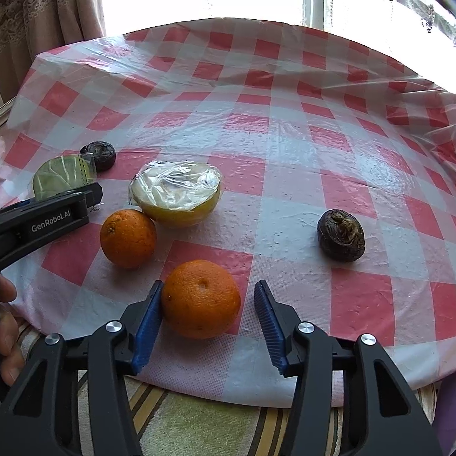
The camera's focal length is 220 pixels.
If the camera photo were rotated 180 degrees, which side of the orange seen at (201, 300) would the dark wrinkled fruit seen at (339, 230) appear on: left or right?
left
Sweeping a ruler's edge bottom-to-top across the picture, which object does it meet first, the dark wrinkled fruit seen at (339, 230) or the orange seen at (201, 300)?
the orange
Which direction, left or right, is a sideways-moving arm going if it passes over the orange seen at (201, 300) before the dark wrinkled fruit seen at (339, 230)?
right
